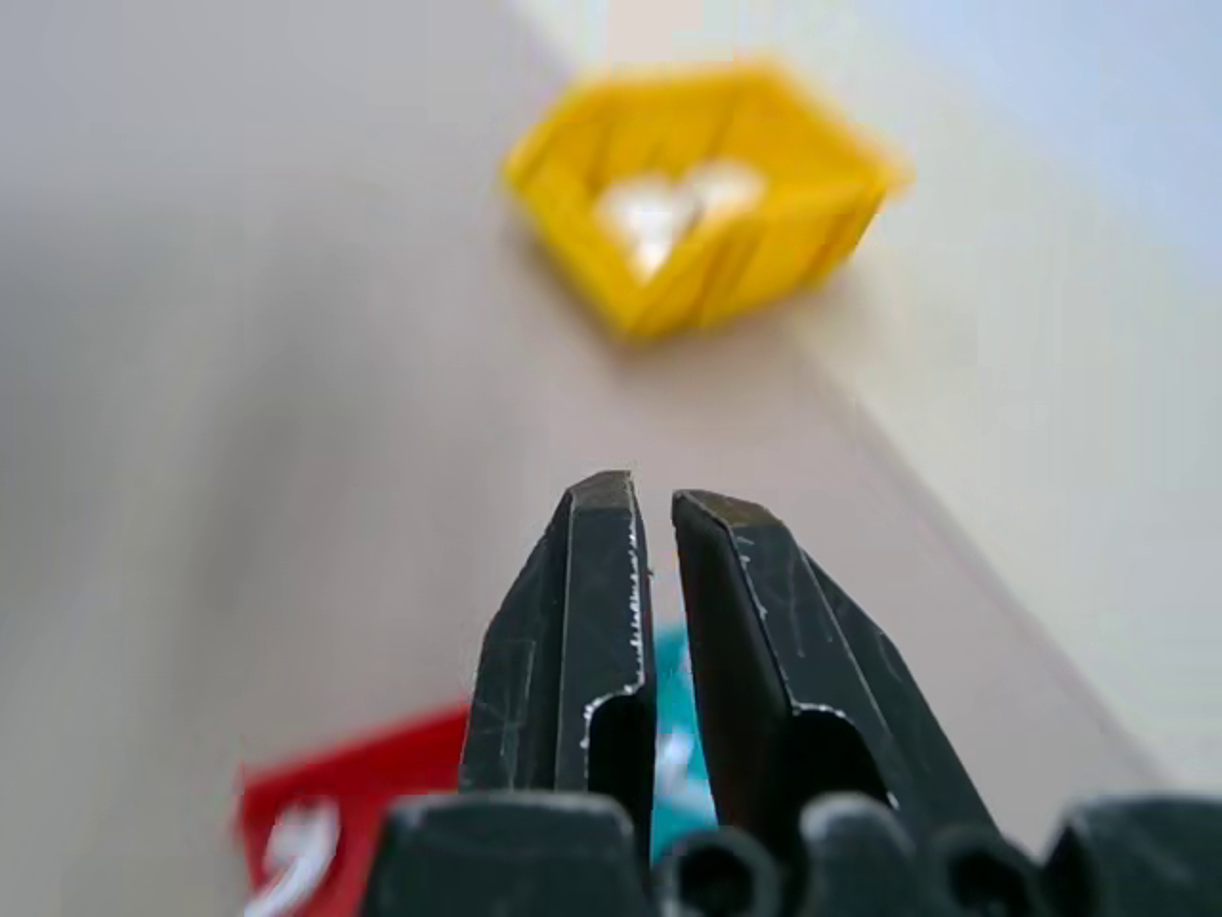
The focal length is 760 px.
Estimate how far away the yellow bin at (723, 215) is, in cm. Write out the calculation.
Actual size ≈ 15.1 cm
Endpoints: (591, 84), (797, 289)
Size in the image = √((797 − 591)² + (289 − 84)²) = 291 px
Depth = focal length × actual size ÷ size in the image = 760 × 15.1 ÷ 291 = 39.4 cm
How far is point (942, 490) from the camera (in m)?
0.355
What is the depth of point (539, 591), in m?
0.071
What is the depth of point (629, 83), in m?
0.372
